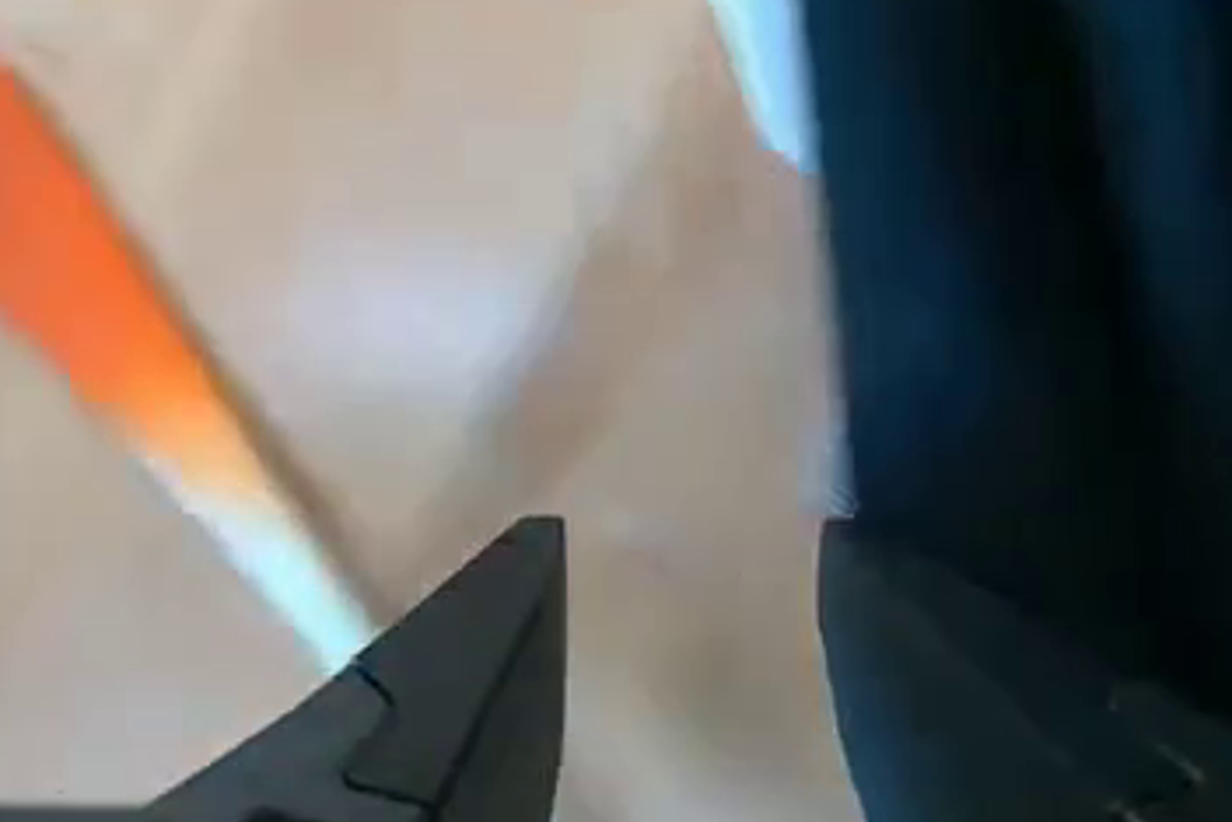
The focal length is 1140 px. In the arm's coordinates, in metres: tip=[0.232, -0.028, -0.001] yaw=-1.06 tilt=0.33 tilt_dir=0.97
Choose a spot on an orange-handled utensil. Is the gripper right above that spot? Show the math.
Orange-handled utensil: at (68, 271)
Spot straight below the gripper: (697, 536)
Gap right in the image ≈ -0.073 m
Gap up in the image ≈ 0.029 m
Image right, in the arm's axes = (cos(yaw), sin(yaw)) = (cos(-1.06), sin(-1.06)) = (0.489, -0.872)
Image up, in the arm's axes = (-sin(yaw), cos(yaw)) = (0.872, 0.489)
Move = gap right × image right + gap up × image up = -0.073 × (0.489, -0.872) + 0.029 × (0.872, 0.489) = (-0.010, 0.078) m
Target = tip + move = (0.232, -0.028) + (-0.010, 0.078) = (0.222, 0.050) m
Distance to move = √((-0.010)² + 0.078²) = 0.079 m
Lined up (within 0.02 m)? 0.079 ≥ 0.02, so no
